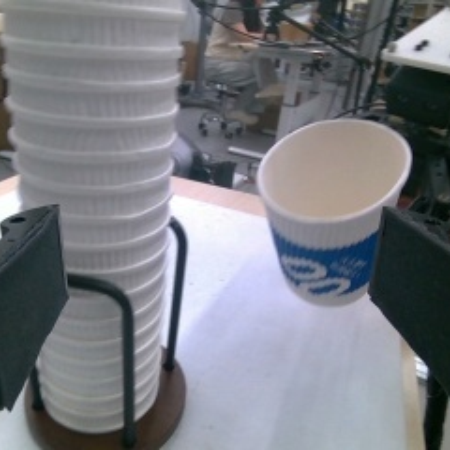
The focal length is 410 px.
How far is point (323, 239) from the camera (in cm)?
19.8
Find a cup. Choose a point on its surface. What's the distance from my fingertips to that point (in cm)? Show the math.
Where the fingertips would meet: at (216, 251), depth ~ 11.4 cm
Cup: at (332, 220), depth ~ 18.8 cm
Ahead = object depth - fingertip depth = 18.8 - 11.4 = 7.4 cm
Right of the fingertips ~ 6.0 cm
Down from the fingertips ~ -0.9 cm
Total distance = sqrt(ahead**2 + right**2 + down**2) = sqrt(7.4**2 + 6.0**2 + (-0.9)**2) = 9.6 cm
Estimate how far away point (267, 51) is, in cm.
152.1
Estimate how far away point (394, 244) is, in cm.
9.4
